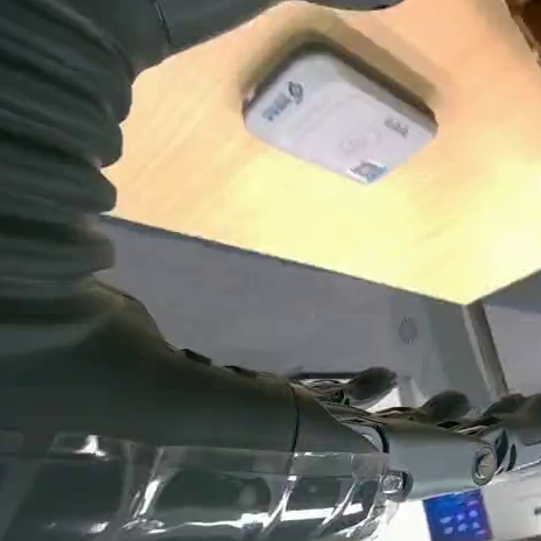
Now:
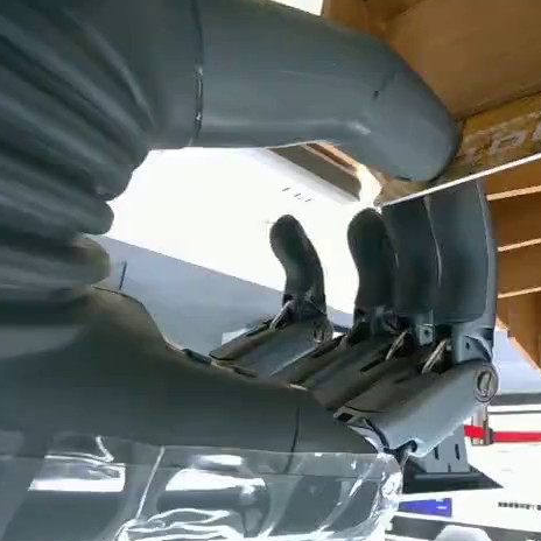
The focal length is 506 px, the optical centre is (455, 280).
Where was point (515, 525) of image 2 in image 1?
out of view
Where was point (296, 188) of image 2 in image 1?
[397, 118]
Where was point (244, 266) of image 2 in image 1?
[317, 246]
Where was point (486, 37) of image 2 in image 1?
out of view
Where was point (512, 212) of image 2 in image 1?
out of view
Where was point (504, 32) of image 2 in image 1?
out of view
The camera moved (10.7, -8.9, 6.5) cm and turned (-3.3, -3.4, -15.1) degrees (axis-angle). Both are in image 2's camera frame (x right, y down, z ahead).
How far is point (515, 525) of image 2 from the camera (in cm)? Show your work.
Match in image 1: out of view, so can't triangulate
Estimated depth ≈ 691.0 cm
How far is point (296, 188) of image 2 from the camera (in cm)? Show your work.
Match in image 1: (397, 118)
Lens distortion: small
Without the rotation = (397, 118) rotated by (3.3, 3.4, 15.1) degrees = (475, 80)
Parallax in x = 475 − 296 = 179 px
Pixels from centre = 475 − 455 = 20 px
Depth = (focal length × move right − pixels from centre × move ahead) / parallax = (506 × 10.7 − 20 × 6.5) / 179 = (5414.2 − 130) / 179 = 5284.2 / 179 = 29.5 cm
